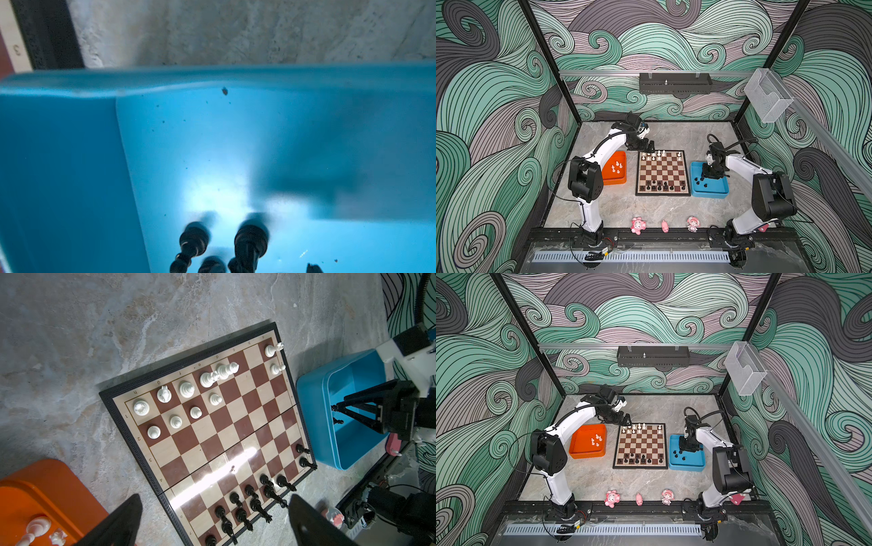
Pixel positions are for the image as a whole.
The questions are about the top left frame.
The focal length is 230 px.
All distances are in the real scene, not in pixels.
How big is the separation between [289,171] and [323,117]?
0.028 meters

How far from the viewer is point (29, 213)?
89mm

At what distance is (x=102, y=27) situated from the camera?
0.120 m

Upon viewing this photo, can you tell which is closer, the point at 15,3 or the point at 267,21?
the point at 267,21

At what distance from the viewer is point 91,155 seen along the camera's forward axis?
111 millimetres

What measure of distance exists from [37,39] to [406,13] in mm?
149

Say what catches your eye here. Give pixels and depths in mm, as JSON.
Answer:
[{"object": "black knight", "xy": [247, 256], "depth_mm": 105}]

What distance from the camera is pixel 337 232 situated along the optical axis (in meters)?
0.102

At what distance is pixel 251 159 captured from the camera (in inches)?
4.25

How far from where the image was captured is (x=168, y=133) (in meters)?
0.119

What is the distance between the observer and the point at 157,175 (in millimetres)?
128

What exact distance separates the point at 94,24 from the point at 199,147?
0.071m

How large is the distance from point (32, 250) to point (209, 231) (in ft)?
0.230

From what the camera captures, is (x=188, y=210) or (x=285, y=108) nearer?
(x=285, y=108)

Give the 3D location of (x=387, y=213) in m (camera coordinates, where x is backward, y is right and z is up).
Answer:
(-0.091, 0.078, -0.034)

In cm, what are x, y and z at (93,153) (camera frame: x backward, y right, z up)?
(-11.2, -5.2, -0.7)

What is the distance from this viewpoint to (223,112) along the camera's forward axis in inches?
4.19
